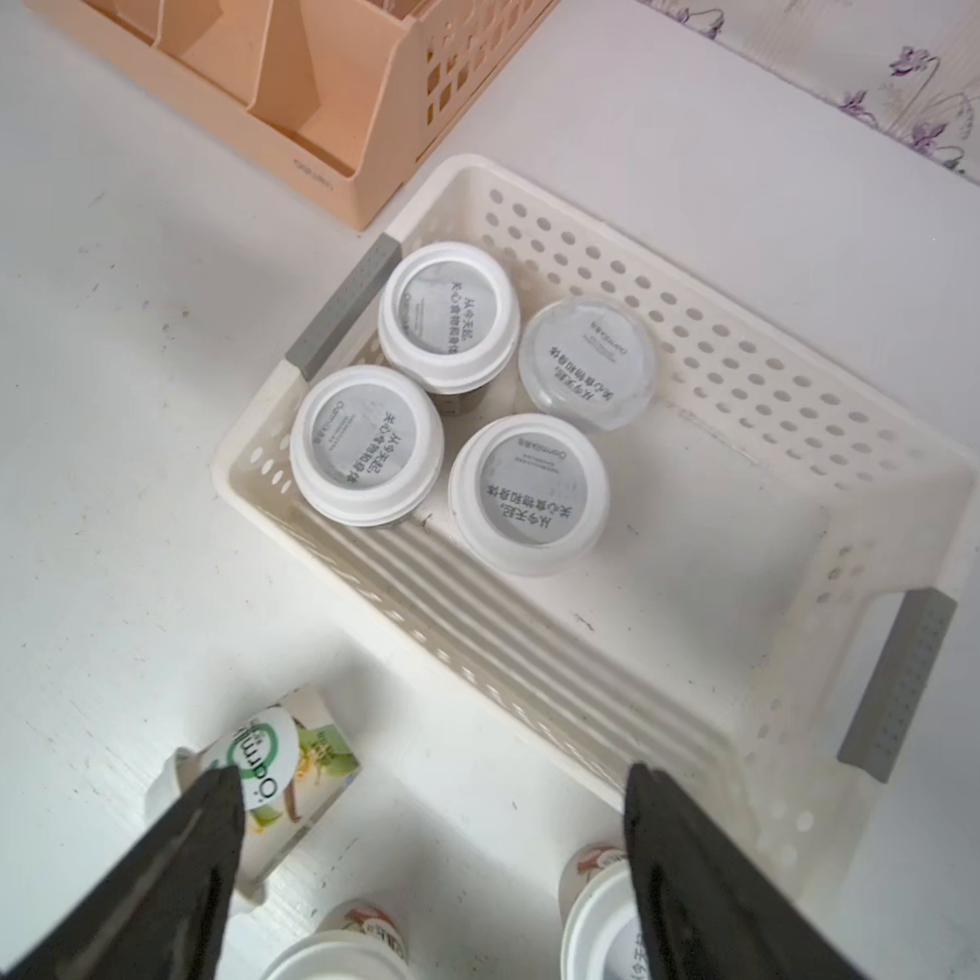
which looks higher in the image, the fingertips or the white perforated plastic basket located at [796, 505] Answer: The white perforated plastic basket located at [796, 505]
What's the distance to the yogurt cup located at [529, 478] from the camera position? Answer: 252 millimeters
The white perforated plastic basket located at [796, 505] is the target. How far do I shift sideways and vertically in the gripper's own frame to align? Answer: Right by 219 millimeters / down by 67 millimeters
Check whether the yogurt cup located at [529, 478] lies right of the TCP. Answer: Yep
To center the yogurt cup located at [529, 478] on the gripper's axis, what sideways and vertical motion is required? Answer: Right by 47 millimeters / down by 21 millimeters
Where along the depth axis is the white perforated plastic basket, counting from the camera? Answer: 326 millimeters
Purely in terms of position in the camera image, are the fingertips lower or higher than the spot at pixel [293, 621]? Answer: Lower
